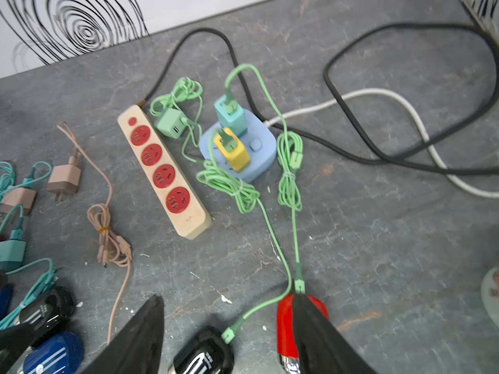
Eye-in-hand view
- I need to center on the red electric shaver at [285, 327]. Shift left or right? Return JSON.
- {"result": "right"}
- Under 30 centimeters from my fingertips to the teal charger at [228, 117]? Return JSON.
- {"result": true}
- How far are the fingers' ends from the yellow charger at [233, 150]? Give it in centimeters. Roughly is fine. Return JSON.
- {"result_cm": 18}
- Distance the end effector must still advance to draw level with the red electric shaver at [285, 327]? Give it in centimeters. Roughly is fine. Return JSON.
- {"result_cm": 8}
